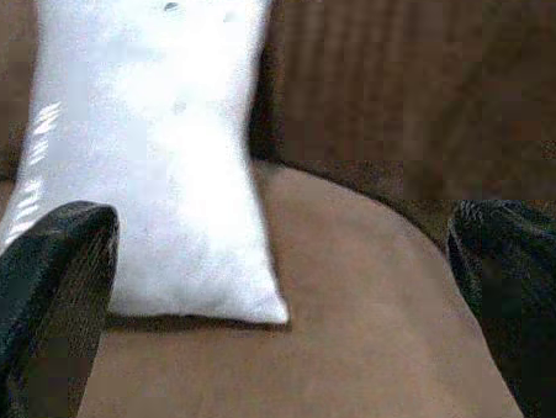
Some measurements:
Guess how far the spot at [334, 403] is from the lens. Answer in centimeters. 44.1 centimeters
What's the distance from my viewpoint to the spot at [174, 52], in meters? 0.488 meters
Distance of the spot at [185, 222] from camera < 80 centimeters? Yes
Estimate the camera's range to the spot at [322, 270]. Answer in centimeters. 55.1 centimeters
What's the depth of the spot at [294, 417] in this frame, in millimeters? 428 millimeters
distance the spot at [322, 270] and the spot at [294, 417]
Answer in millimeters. 166 millimeters
